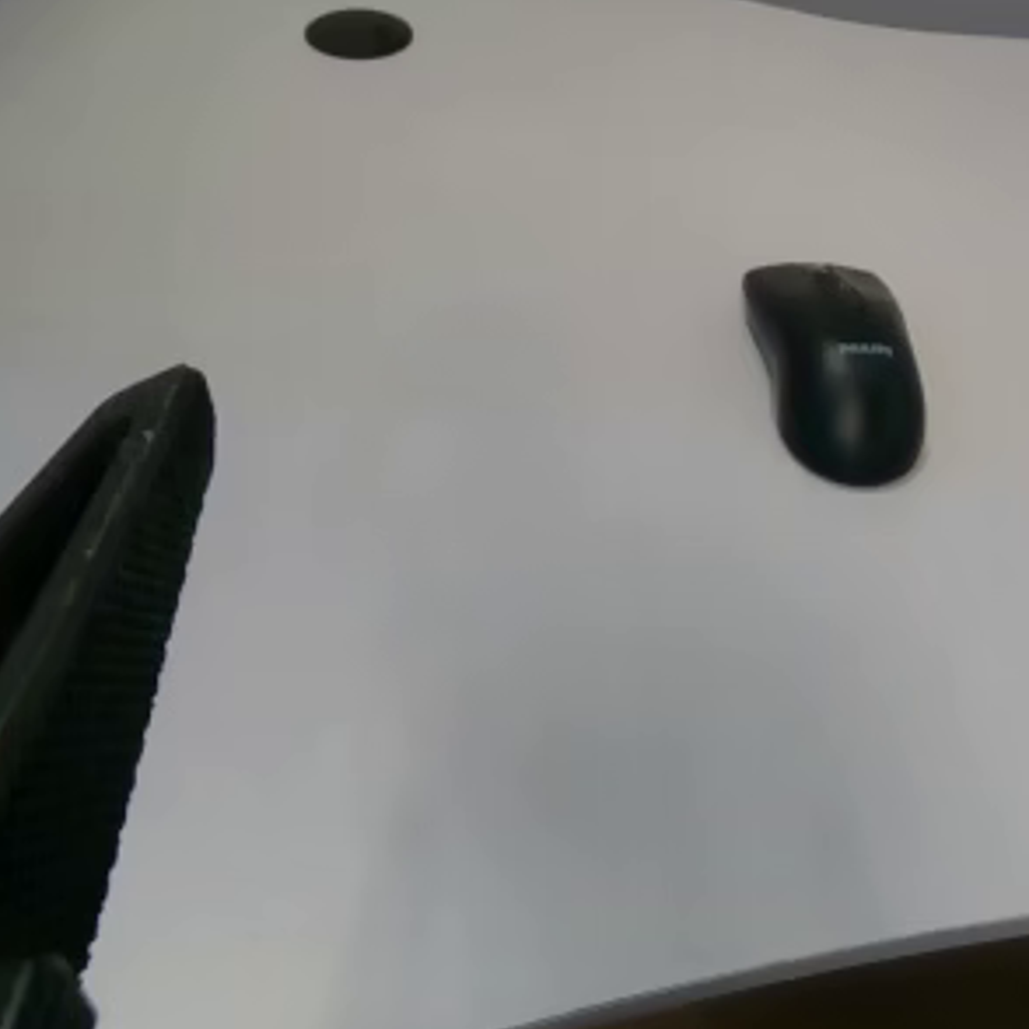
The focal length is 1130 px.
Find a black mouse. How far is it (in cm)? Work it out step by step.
Location: (831, 334)
Edges: (775, 389), (909, 350)
Span in the image = √((909 − 775)² + (389 − 350)²) = 140 px
Real span ≈ 5.0 cm
Depth = focal length × real span / span in the image = 1130 × 5.0 / 140 = 40.4 cm
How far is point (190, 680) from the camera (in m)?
0.331
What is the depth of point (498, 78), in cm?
58.1
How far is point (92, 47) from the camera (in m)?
0.578
